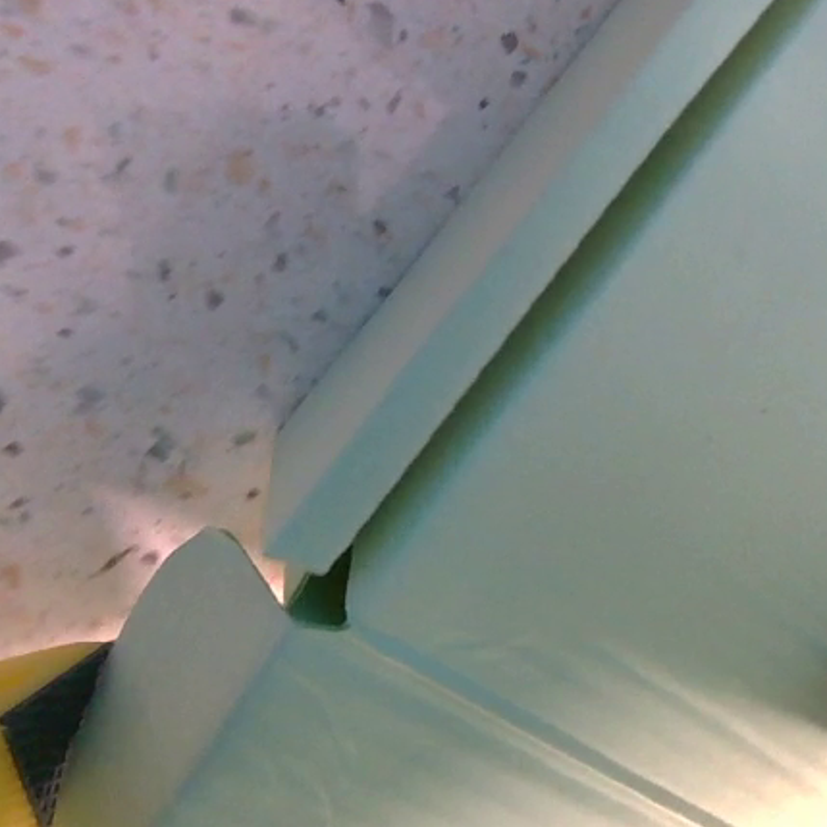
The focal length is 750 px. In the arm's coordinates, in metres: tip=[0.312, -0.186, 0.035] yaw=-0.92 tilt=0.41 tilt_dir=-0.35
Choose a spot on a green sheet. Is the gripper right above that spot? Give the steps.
Green sheet: pixel (737, 332)
Where the gripper would land: (495, 685)
Error right in the picture ≈ 0.020 m
Error up in the picture ≈ 0.045 m
Picture right, in the arm's axes = (cos(yaw), sin(yaw)) = (cos(-0.92), sin(-0.92)) = (0.606, -0.796)
Picture up, in the arm's axes = (-sin(yaw), cos(yaw)) = (0.796, 0.606)
Move = error right × picture right + error up × picture up = 0.020 × (0.606, -0.796) + 0.045 × (0.796, 0.606) = (0.048, 0.011) m
Target = tip + move = (0.312, -0.186) + (0.048, 0.011) = (0.360, -0.175) m
Distance to move = √(0.048² + 0.011²) = 0.049 m
Lined up (within 0.02 m)? 0.049 ≥ 0.02, so no
